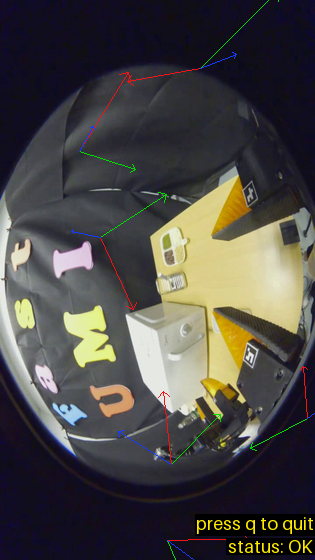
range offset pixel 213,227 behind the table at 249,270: 93 mm
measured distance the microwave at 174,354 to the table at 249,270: 349 mm
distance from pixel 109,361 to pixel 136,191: 1175 mm
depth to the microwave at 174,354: 378 mm
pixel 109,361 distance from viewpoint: 715 mm
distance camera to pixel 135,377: 763 mm
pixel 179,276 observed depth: 597 mm
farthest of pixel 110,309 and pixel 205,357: Pixel 110,309
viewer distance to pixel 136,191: 865 mm
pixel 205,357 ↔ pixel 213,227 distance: 512 mm
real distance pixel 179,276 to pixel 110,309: 501 mm
